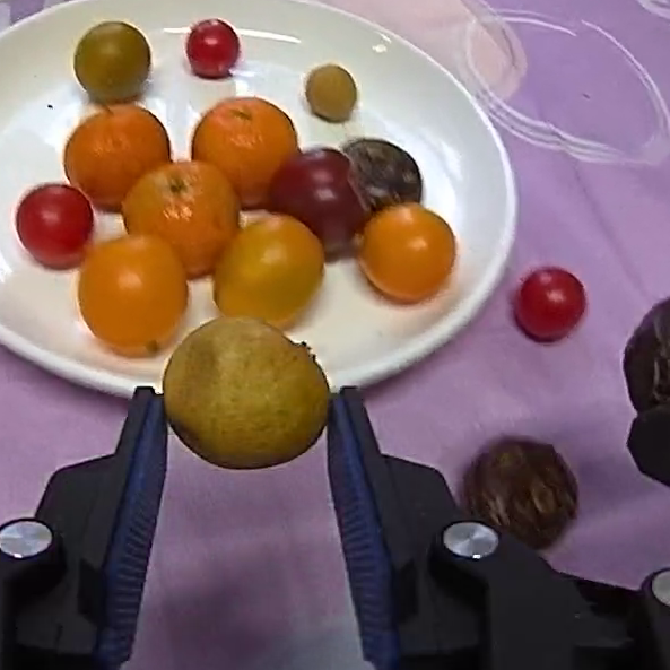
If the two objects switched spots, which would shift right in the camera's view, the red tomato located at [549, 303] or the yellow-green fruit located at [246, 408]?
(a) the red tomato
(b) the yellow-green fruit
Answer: b
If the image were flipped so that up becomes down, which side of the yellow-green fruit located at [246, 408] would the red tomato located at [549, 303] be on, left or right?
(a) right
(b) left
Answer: a
